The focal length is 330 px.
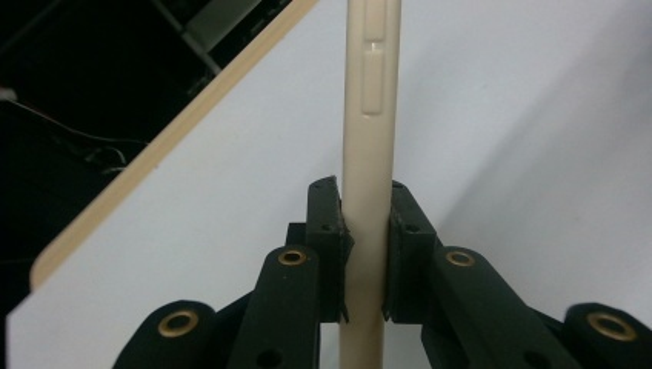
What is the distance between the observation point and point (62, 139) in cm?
123.4

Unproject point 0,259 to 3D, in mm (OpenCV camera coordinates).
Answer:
(-991, 226, 1011)

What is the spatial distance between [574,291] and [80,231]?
43.9cm

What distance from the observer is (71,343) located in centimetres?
27.8

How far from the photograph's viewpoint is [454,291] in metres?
0.062

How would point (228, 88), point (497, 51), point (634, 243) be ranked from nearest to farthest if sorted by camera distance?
point (634, 243) → point (497, 51) → point (228, 88)

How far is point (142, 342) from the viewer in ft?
0.176

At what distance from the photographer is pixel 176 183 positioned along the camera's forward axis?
0.327 meters

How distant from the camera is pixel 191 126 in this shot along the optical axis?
1.289ft

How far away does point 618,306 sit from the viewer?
0.140m

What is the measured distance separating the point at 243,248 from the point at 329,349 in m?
0.102

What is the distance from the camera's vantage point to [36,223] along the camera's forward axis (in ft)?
3.576

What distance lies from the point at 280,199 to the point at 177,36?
4.834 feet

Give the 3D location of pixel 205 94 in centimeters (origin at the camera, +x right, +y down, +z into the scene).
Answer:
(-15.7, -11.7, 43.3)

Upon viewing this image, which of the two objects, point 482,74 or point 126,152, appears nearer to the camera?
point 482,74

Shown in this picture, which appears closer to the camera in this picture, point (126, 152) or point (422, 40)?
point (422, 40)

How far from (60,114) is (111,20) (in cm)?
38.7
